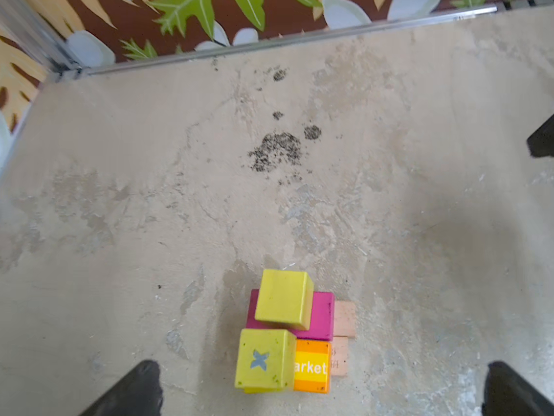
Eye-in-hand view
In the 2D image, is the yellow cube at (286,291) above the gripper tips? Yes.
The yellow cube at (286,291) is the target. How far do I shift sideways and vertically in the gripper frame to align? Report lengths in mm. The gripper should go 20 mm left and 55 mm down.
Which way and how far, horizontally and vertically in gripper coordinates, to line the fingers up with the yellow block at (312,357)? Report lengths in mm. You'd move 4 mm left and 97 mm down.
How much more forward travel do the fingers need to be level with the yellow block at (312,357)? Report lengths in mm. Looks like 87 mm.
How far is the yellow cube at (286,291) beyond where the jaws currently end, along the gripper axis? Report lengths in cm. It's 9.7 cm.
